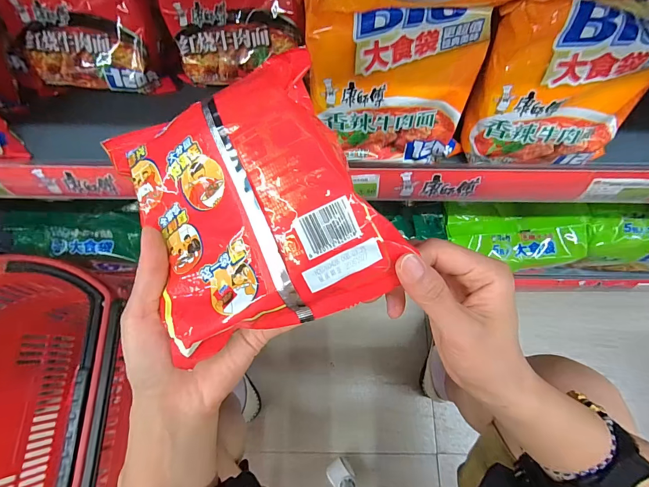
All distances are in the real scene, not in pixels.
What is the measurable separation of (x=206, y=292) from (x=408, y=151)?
0.792 feet

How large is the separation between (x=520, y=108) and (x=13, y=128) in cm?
52.0

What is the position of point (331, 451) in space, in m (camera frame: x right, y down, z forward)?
(0.014, 0.435, 0.700)

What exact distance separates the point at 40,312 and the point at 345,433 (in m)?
0.646

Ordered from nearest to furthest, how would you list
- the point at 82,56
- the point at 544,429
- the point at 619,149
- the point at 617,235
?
the point at 544,429, the point at 82,56, the point at 619,149, the point at 617,235

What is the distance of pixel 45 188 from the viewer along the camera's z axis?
1.266 feet

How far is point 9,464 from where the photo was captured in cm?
56.6

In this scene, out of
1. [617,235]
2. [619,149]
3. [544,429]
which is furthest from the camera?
[617,235]

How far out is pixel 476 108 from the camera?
320 millimetres

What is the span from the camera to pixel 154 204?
0.221 m

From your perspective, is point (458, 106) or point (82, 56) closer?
point (458, 106)

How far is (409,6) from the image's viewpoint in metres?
0.242

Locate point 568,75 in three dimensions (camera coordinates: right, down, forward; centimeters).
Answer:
(19.6, -13.5, 26.9)

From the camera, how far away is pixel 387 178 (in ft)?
1.211

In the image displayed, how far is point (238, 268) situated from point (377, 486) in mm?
686

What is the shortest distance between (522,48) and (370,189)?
7.21 inches

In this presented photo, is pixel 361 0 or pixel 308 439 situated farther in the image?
pixel 308 439

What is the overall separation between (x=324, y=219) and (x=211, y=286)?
8.1cm

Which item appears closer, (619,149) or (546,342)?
(619,149)

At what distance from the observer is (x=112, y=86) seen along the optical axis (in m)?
0.367

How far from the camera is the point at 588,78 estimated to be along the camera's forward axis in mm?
267

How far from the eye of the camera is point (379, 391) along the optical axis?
0.729 meters

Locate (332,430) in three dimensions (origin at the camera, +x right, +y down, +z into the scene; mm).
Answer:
(17, 399, 713)
